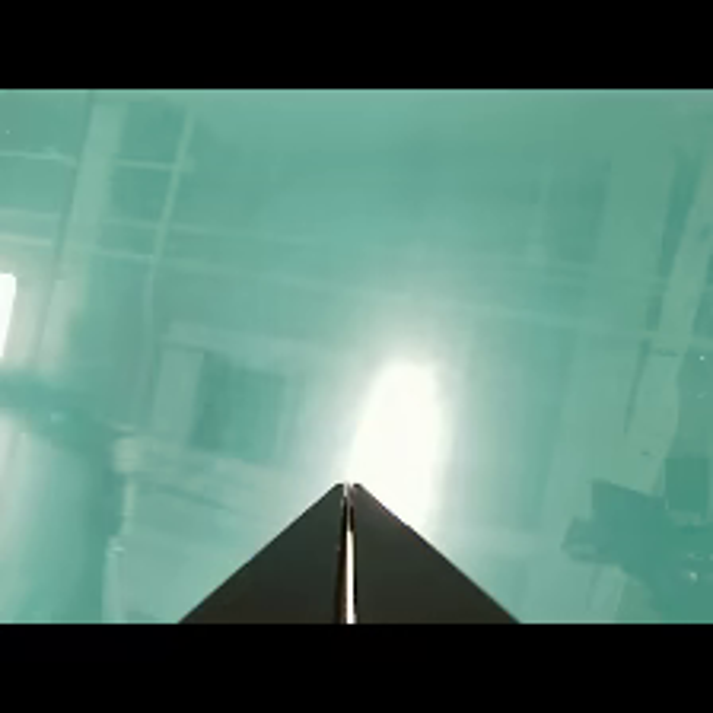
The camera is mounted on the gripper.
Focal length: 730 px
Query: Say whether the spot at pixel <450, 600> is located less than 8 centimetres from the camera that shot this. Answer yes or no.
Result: no
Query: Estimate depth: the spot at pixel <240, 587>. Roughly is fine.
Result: 11 centimetres
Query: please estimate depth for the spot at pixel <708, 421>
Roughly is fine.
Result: 37 centimetres
